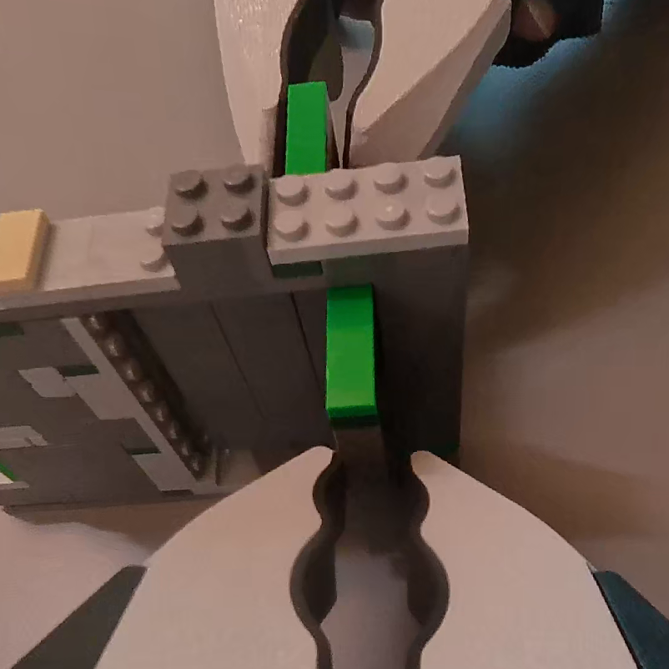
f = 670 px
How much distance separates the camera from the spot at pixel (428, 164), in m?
About 0.117 meters from the camera.
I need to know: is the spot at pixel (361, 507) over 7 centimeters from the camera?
yes
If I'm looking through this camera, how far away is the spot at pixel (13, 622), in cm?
Depth: 17.0 centimeters.
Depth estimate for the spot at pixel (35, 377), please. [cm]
I'd estimate 14.0 centimeters.
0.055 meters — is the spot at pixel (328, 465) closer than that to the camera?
no
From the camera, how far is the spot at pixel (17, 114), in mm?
About 309 millimeters.
